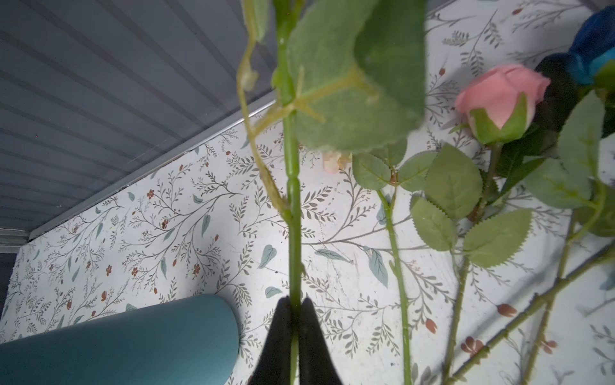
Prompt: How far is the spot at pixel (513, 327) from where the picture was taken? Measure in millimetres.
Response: approximately 168 mm

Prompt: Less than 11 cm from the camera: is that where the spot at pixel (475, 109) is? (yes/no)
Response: no

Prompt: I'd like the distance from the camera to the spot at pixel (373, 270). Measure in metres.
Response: approximately 0.217 m

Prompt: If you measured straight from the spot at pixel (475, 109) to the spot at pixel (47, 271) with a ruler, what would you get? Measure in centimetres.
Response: approximately 77.5 cm

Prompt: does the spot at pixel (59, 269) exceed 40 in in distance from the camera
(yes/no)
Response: no

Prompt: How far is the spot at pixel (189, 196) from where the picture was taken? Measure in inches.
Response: approximately 13.8 in

